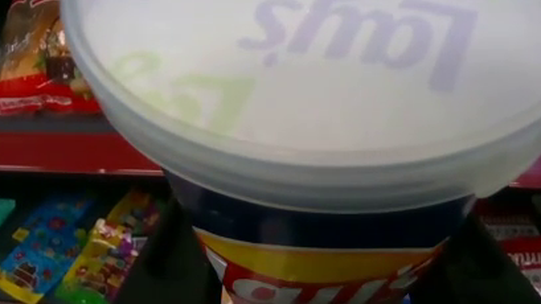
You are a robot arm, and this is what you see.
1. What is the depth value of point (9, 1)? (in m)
0.630 m
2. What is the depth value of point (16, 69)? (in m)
0.452 m
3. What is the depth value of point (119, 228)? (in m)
0.828 m
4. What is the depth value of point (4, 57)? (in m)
0.463 m
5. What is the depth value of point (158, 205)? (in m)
0.851 m
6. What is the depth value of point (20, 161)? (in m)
0.435 m
